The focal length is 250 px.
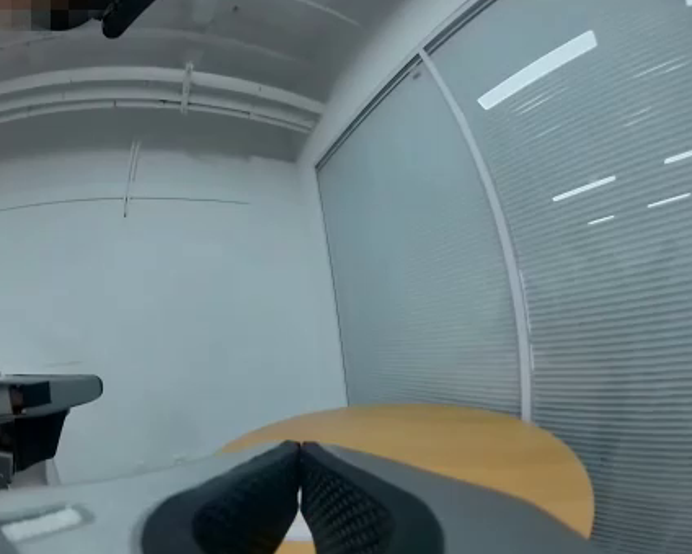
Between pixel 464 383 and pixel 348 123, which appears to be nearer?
pixel 464 383

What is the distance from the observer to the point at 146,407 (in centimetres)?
102.3

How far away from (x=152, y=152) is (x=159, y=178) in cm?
27.7

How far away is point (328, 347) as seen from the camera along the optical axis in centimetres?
168.6

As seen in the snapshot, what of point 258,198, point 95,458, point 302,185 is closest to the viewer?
point 95,458

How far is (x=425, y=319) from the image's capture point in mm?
1134

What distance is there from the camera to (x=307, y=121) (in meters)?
1.949

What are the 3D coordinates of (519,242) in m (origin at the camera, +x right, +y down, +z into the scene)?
(0.623, -0.139, 0.825)

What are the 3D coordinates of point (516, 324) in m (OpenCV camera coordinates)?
(0.610, 0.145, 0.797)

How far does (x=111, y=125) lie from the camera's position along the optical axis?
4.435ft

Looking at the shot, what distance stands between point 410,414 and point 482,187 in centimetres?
93.5

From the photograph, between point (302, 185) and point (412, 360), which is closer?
point (412, 360)

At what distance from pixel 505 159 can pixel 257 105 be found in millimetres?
1718

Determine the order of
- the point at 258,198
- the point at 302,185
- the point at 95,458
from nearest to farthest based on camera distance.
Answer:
the point at 95,458
the point at 258,198
the point at 302,185

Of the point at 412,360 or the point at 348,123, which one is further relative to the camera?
the point at 348,123

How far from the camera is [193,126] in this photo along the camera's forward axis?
1784 millimetres

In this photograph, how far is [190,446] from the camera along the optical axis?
1089 millimetres

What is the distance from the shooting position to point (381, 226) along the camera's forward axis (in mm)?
1401

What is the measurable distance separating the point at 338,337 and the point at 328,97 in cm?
187.4

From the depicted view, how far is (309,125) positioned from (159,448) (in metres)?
2.649

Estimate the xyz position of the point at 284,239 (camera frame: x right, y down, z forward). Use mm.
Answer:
(-479, -307, 1923)

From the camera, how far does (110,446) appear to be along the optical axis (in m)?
0.810

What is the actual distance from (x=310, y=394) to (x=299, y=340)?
16.32 inches
